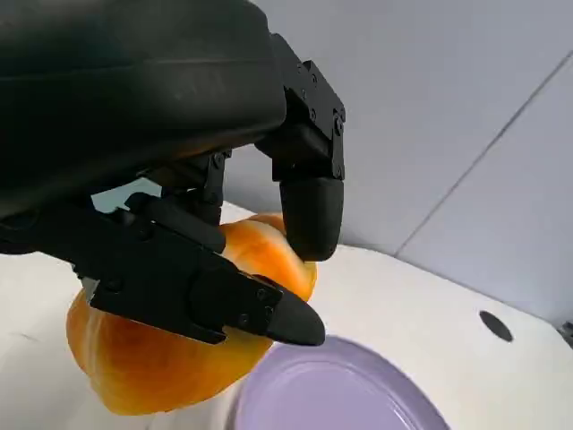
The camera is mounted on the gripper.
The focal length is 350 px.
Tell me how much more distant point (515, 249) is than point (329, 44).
15.1 centimetres

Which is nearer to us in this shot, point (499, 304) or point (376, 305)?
point (376, 305)

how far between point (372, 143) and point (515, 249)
28.7 centimetres

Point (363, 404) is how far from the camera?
29.3 centimetres

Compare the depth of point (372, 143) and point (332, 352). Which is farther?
point (372, 143)

